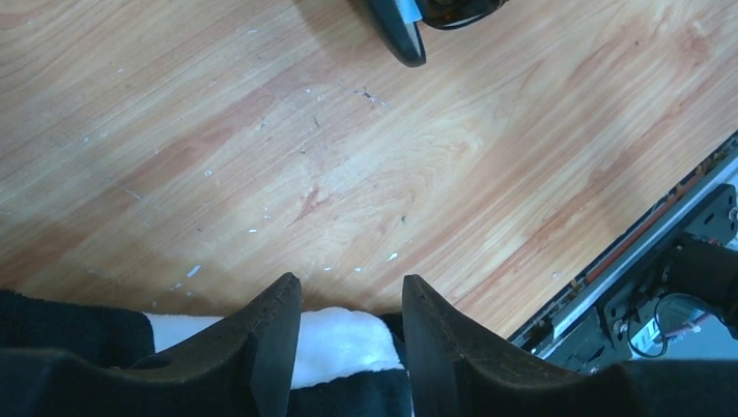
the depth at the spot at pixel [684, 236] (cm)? 43.9cm, roughly.
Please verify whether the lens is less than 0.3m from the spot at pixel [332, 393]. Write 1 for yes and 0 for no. 1
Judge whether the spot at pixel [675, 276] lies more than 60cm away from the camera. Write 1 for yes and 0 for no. 0
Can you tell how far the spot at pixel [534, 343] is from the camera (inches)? That's 15.5in.
